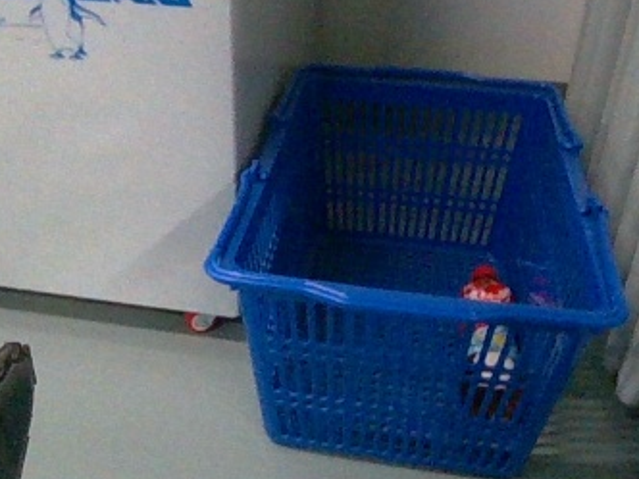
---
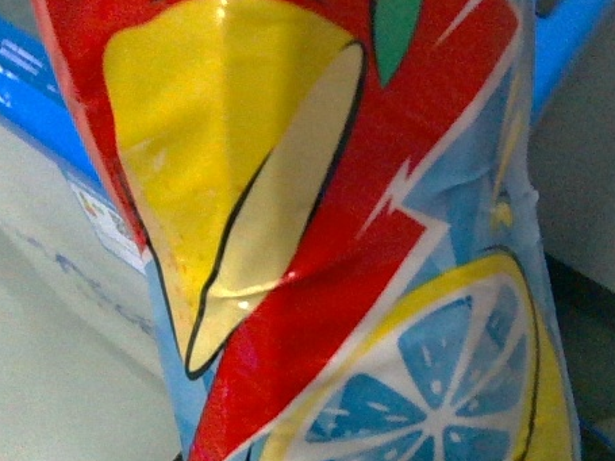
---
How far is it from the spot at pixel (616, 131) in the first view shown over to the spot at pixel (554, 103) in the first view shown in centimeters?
8.6 cm
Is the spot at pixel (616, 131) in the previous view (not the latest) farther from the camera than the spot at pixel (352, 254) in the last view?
yes
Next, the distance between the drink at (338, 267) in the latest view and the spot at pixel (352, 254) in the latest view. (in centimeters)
0.2 cm
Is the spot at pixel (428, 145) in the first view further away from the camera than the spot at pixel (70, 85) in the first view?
yes
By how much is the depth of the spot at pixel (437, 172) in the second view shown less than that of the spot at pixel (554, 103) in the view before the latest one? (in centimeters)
82.3 cm
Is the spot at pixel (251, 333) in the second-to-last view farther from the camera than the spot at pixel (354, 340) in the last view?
yes
